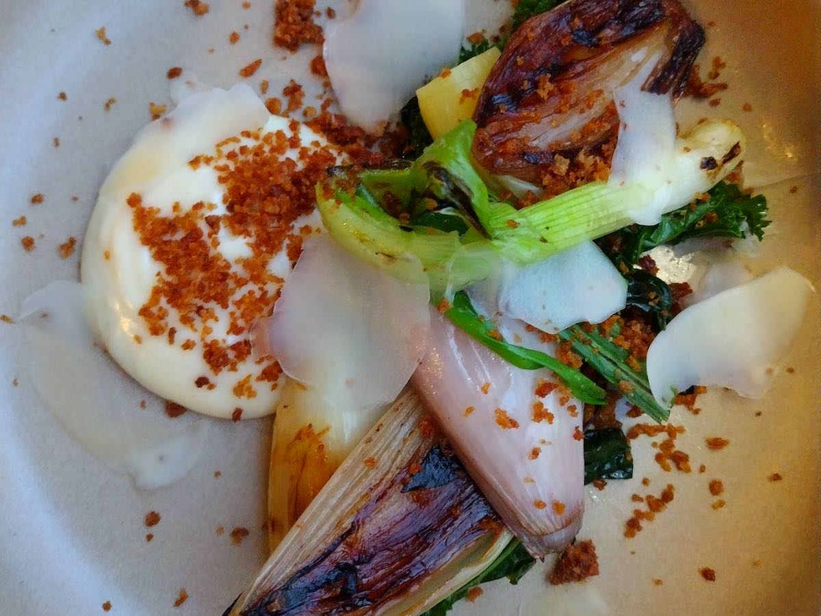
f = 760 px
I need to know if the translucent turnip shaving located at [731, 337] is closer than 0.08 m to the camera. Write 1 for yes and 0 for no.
0
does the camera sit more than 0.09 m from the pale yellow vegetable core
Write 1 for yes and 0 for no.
1
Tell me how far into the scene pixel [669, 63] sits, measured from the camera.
0.157 m
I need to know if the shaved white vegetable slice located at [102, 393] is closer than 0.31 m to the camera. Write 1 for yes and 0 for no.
1
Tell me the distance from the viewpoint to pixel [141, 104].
0.168 m
